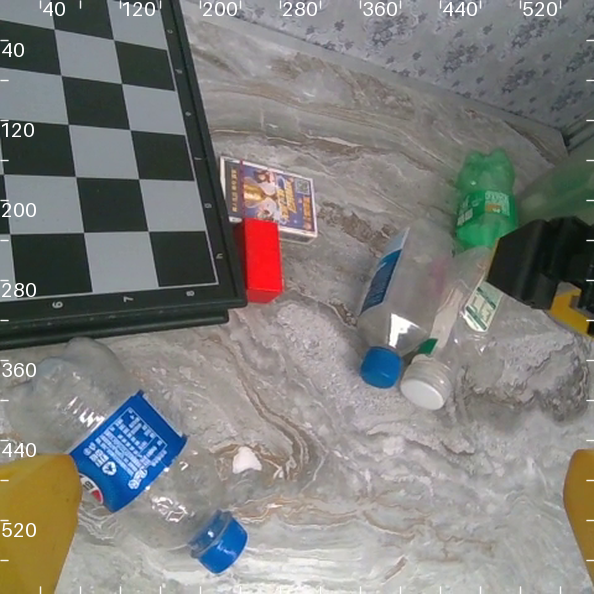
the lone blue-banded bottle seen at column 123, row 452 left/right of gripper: Left.
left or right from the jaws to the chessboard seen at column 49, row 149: Left.
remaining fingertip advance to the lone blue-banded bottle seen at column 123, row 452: 12.6 cm.
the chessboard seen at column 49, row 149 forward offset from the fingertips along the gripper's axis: 24.8 cm.
